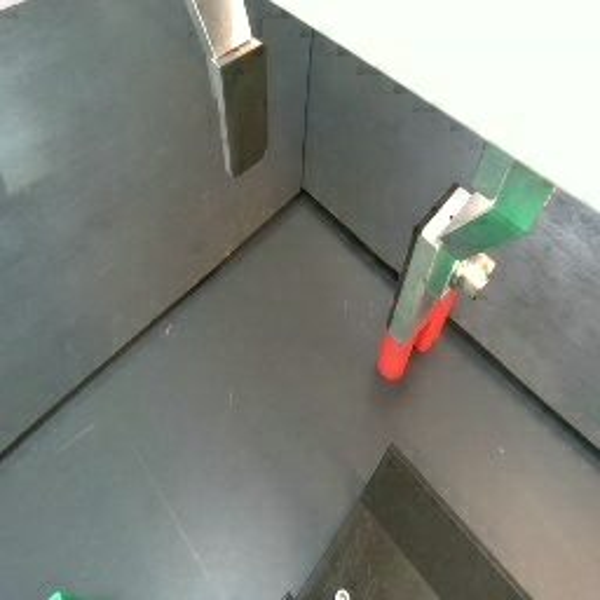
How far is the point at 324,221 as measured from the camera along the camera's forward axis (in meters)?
0.398

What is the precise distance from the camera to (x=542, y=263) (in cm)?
29.2

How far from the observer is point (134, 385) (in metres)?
0.312

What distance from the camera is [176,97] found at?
0.333m

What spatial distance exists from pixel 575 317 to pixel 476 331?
0.228ft

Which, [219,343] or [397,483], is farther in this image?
[219,343]

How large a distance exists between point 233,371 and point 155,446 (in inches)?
2.97

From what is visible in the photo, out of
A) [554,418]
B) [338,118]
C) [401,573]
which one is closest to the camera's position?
[401,573]

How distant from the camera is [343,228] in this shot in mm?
393

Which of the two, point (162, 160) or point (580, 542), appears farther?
point (162, 160)

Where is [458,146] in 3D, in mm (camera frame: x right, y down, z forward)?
(148, -105, 327)

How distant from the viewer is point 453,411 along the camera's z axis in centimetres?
29.9

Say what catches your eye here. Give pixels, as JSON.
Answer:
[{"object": "bright white strip", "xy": [505, 71]}]

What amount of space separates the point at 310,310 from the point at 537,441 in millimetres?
202

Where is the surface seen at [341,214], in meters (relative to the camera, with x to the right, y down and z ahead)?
(0.050, -0.069, 0.384)

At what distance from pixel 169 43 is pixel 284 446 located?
0.282 meters

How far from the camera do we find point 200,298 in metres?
0.352

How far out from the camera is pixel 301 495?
0.271 m
